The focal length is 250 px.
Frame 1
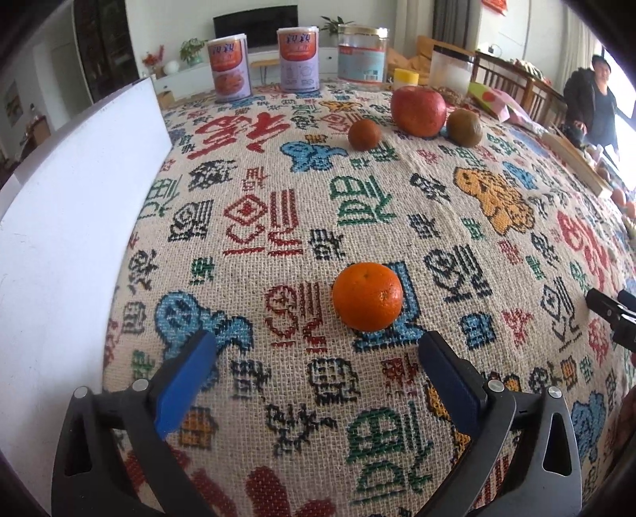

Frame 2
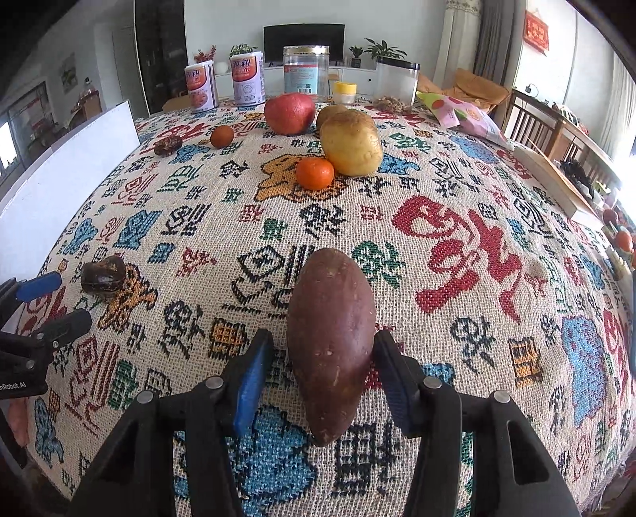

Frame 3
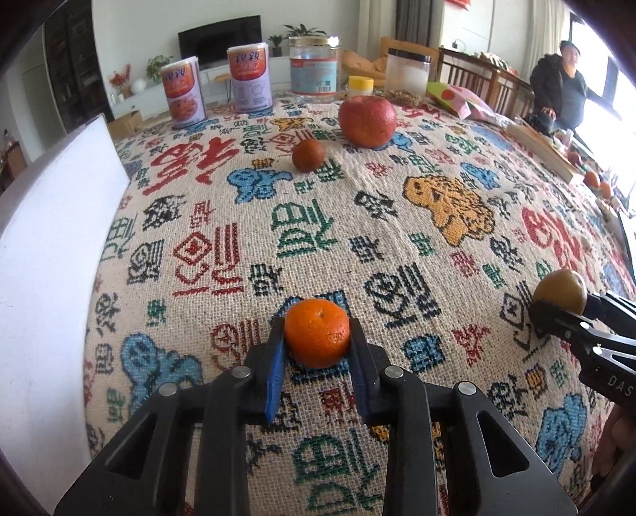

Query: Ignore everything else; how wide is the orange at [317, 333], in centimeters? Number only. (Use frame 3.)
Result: 2.9
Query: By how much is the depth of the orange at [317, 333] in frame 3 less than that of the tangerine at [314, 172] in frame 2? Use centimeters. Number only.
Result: 8.6
